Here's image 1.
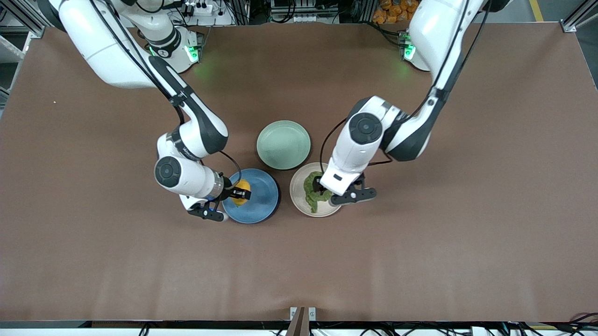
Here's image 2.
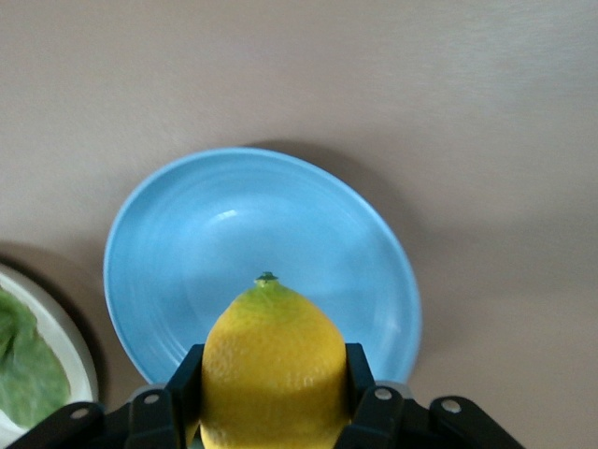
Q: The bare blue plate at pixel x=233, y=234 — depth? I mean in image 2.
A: Somewhere near 0.234 m.
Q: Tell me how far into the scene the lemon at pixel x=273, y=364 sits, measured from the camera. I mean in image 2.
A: 0.121 m from the camera.
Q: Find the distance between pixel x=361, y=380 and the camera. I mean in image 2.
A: Looks like 0.124 m.
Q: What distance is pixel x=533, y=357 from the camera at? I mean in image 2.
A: Close to 0.221 m.
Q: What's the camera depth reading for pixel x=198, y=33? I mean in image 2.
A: I'd say 0.211 m.
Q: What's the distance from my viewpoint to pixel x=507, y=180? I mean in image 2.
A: The camera is 0.197 m from pixel x=507, y=180.
